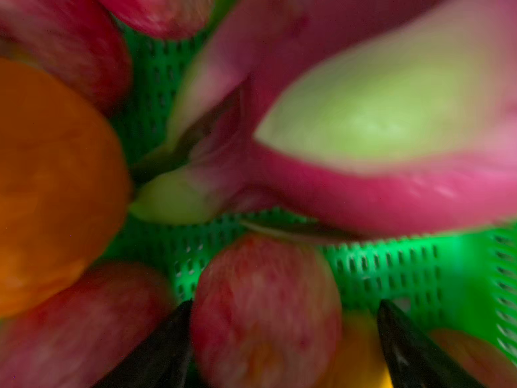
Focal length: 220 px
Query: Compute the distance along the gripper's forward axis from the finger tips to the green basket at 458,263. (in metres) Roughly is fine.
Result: Around 0.03 metres forward.
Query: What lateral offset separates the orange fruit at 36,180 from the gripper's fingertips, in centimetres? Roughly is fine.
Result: From here, 6 centimetres left.
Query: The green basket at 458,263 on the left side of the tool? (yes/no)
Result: no
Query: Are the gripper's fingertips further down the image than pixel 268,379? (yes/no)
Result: No.
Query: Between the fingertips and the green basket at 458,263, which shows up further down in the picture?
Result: In the picture, the fingertips appear further down.
